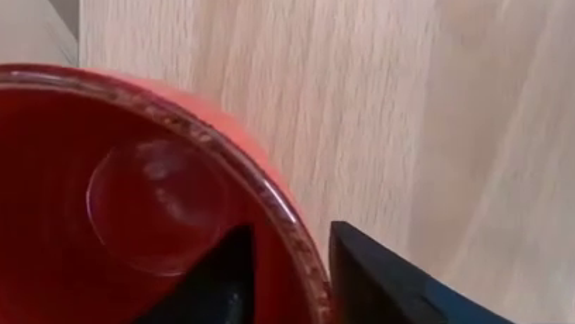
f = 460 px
> dist point (433, 131) to point (137, 234), in centimetres?
11.1
> Give the 3D distance separating point (461, 75) and point (114, 4). I need it in centimetres.
12.5
> What depth would a depth sensor at the camera report for point (114, 4), in centimetres?
15.4
> Guess how far point (489, 61) is from the lens. I need it in centimetres.
17.0
> Camera-to-point (461, 75) range, in centimetres?
17.0
> What is the direct line distance between point (419, 37) and point (447, 306), in centimetres?
12.0
> Which of point (447, 306) and point (419, 37) is at the greater distance from the camera?
point (419, 37)
